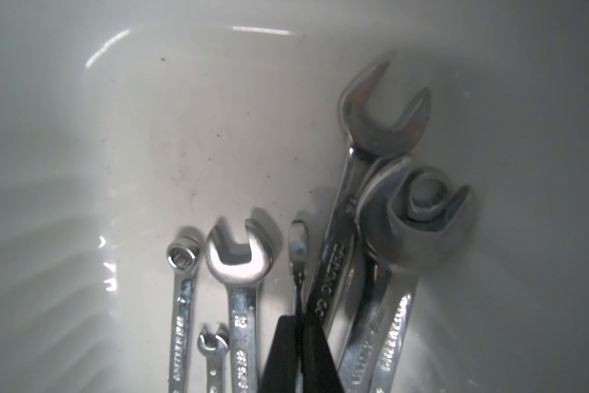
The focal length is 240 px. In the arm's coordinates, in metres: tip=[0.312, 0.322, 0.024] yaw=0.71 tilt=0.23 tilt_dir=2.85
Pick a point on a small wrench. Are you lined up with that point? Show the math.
Small wrench: pixel (213, 343)
Where the gripper would land: (294, 303)
Offset right in the picture ≈ -0.038 m
Offset up in the picture ≈ -0.024 m
Picture right, in the arm's axes = (cos(yaw), sin(yaw)) = (cos(0.71), sin(0.71)) = (0.758, 0.652)
Picture up, in the arm's axes = (-sin(yaw), cos(yaw)) = (-0.652, 0.758)
Move = offset right * picture right + offset up * picture up = -0.038 * (0.758, 0.652) + (-0.024) * (-0.652, 0.758) = (-0.013, -0.043) m
New position = tip + move = (0.312, 0.322) + (-0.013, -0.043) = (0.299, 0.279) m
Distance to move = sqrt((-0.013)^2 + (-0.043)^2) = 0.045 m
Lined up (within 0.02 m)? 0.045 >= 0.02, so no
